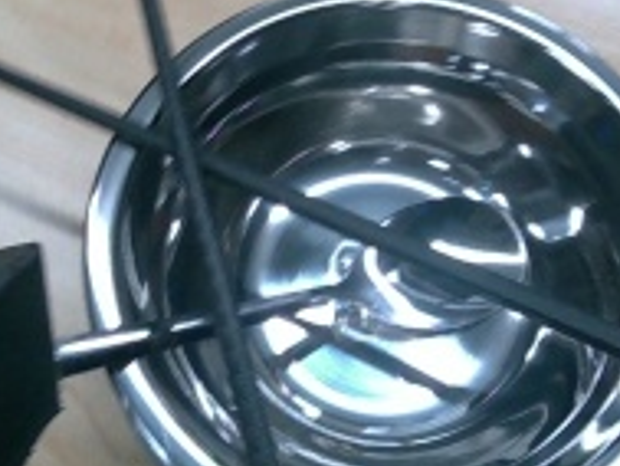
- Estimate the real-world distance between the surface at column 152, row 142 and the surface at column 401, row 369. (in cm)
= 8.6
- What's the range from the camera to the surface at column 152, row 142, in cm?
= 16.4
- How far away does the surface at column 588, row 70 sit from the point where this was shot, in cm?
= 17.3
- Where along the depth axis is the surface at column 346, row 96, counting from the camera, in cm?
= 19.6
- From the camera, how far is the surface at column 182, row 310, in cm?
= 16.4
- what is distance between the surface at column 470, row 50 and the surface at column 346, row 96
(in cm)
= 3.5
